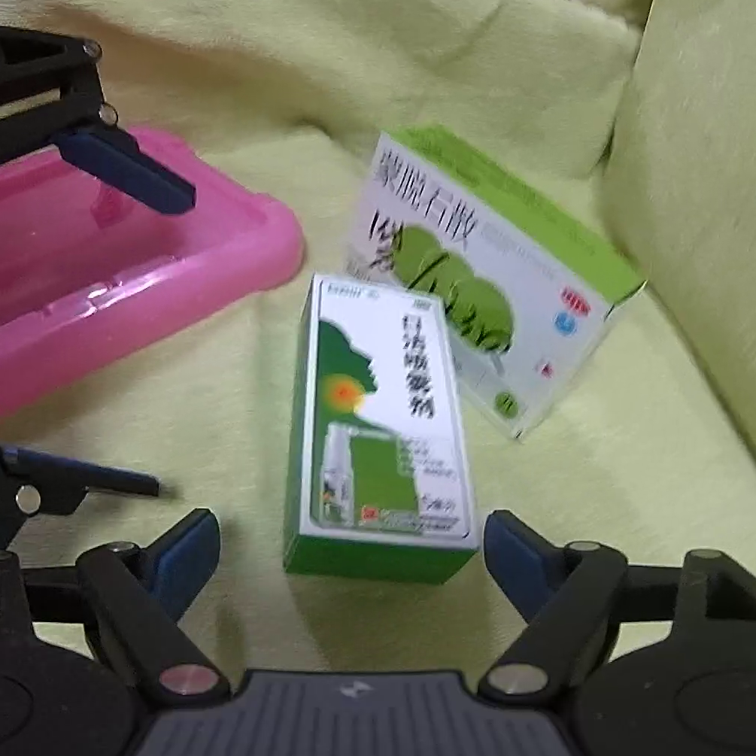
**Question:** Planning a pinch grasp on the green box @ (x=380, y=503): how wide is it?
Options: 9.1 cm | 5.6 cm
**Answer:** 5.6 cm

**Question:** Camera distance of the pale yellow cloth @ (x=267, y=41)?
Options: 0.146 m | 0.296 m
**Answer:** 0.296 m

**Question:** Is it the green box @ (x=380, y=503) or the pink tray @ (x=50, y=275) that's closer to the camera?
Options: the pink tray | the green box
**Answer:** the green box

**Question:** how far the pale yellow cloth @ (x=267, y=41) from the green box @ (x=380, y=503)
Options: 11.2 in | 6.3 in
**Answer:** 11.2 in

